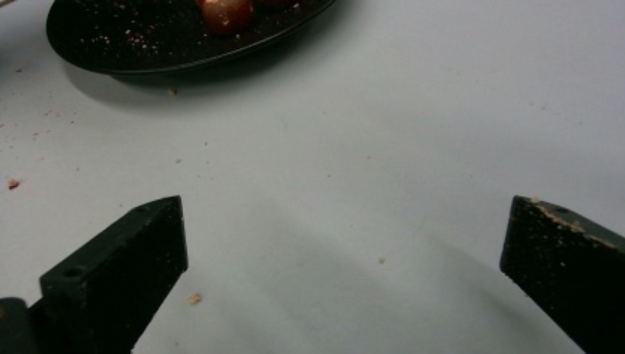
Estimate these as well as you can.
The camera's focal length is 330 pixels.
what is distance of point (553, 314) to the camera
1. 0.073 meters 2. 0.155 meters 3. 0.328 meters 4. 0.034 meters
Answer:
1.
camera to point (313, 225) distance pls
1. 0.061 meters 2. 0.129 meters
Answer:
2.
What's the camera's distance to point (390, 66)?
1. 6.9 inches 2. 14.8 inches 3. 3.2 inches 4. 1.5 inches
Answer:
1.
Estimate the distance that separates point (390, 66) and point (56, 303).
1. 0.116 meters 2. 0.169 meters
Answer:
2.
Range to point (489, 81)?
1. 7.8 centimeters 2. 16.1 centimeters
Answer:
2.
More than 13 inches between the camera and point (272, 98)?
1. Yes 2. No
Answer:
2.
